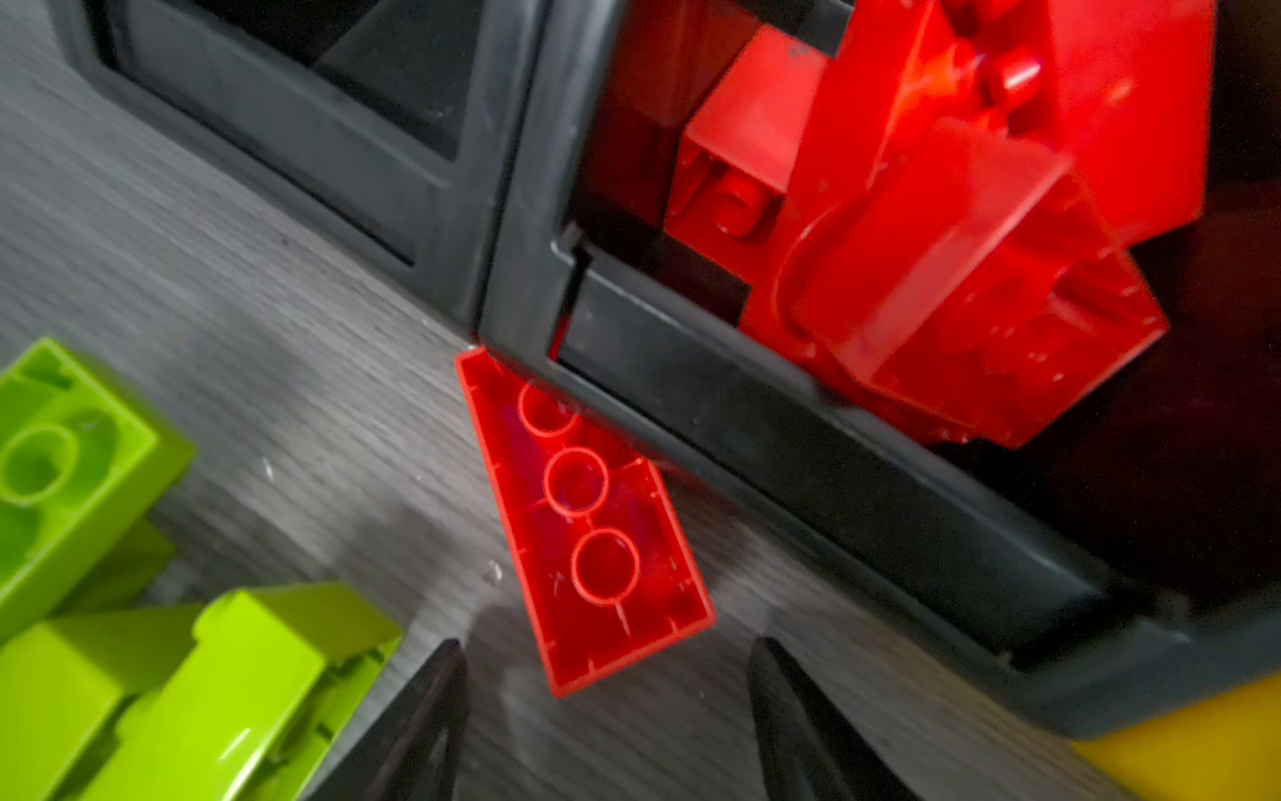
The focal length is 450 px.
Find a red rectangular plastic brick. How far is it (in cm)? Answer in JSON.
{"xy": [611, 582], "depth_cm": 8.6}
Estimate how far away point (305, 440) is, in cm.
11.3
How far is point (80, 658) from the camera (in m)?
0.071
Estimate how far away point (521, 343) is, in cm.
8.5
